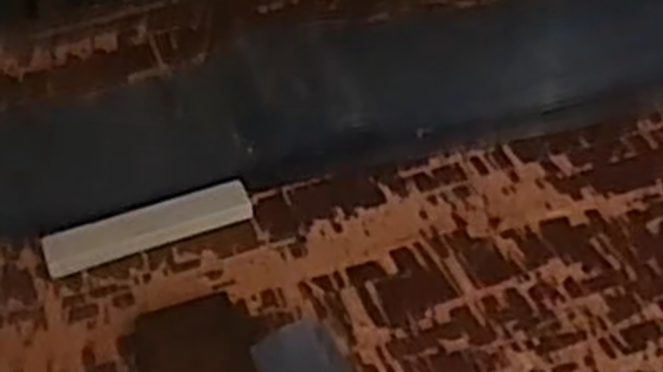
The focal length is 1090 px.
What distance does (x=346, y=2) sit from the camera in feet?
2.51

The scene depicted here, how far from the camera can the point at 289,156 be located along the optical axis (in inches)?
24.22

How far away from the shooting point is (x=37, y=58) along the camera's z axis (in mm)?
736

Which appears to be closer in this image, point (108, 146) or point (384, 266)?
point (384, 266)

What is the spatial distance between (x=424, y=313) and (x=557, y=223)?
94 millimetres

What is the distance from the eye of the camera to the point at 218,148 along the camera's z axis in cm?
61.7

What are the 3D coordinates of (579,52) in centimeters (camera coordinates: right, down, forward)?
(15.5, -8.4, 68.9)

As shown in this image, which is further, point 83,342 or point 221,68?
point 221,68

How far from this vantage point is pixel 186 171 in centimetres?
61.0

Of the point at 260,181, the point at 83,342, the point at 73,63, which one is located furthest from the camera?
the point at 73,63

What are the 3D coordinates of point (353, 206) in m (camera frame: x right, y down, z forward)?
(0.012, 0.011, 0.594)

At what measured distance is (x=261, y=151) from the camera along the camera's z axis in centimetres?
61.1

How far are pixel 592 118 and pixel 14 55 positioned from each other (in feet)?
1.27

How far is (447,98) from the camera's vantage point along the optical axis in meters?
0.65

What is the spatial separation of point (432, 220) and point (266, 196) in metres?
0.09

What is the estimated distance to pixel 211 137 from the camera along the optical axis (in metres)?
0.62

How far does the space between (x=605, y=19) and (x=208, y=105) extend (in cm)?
26.8

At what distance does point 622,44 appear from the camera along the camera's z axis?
0.69 meters

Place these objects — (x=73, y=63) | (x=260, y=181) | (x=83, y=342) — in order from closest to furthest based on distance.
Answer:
(x=83, y=342) → (x=260, y=181) → (x=73, y=63)

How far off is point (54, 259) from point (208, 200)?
0.09 m

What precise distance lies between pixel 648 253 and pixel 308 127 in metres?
0.20

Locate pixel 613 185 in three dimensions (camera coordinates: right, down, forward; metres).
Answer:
(0.151, -0.001, 0.591)

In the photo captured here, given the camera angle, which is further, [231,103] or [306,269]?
[231,103]
